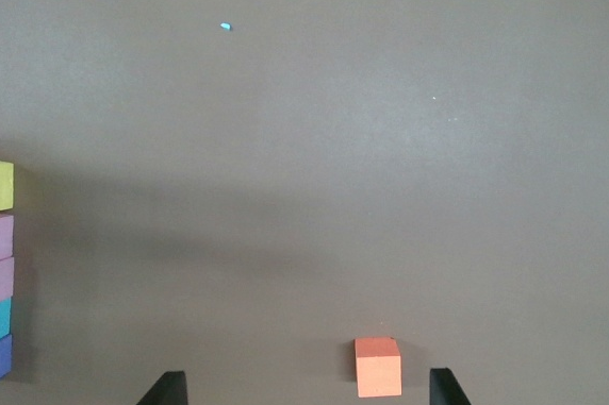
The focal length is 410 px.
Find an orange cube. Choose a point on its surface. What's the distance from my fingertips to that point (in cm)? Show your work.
Where the fingertips would meet: at (309, 374), depth ≈ 16.4 cm
Orange cube: at (377, 366), depth ≈ 56.0 cm
Forward = object depth - fingertip depth = 56.0 - 16.4 = 39.6 cm
Right of the fingertips ≈ 6.6 cm
Down from the fingertips ≈ 13.3 cm
Distance = √(forward² + right² + down²) = √(39.6² + 6.6² + 13.3²) = 42.3 cm
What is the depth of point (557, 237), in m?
0.587
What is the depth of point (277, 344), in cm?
61.2
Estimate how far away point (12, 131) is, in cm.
54.9
